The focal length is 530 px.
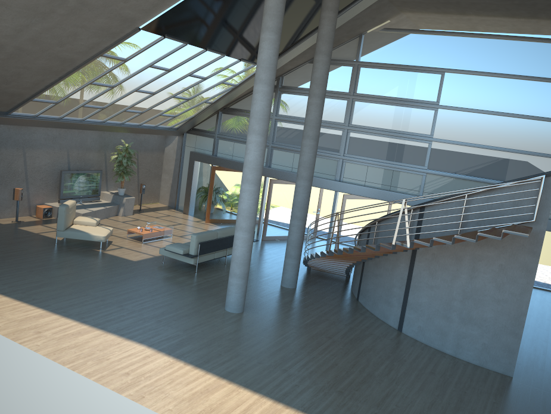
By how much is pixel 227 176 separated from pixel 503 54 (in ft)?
30.5

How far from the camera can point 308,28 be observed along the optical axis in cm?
1342

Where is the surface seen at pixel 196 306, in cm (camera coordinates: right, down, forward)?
(-155, 194, 1036)

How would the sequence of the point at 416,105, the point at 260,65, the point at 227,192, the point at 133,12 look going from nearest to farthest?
the point at 260,65
the point at 133,12
the point at 416,105
the point at 227,192

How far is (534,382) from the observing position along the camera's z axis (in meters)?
9.06

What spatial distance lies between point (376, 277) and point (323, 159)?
557cm

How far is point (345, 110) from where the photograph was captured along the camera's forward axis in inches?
612

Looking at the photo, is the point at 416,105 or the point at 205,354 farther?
the point at 416,105

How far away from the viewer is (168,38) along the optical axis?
1160cm

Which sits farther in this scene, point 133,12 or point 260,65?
point 133,12

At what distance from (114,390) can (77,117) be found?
986cm

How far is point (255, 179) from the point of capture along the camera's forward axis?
9.89m

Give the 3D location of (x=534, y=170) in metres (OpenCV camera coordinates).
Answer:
(6.68, -0.93, 13.65)

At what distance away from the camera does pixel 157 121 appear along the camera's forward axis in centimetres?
1737

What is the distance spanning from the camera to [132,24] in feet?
35.1

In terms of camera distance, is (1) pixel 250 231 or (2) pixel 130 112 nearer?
(1) pixel 250 231

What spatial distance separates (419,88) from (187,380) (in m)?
10.4

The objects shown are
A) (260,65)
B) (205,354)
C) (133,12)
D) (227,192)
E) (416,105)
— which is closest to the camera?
(205,354)

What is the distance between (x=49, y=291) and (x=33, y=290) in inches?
11.1

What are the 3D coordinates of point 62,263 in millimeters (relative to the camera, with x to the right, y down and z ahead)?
(-4759, 1256, 11795)

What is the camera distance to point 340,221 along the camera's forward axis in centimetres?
1530

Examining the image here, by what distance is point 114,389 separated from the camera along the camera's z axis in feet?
22.9

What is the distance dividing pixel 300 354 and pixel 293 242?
3.69 metres
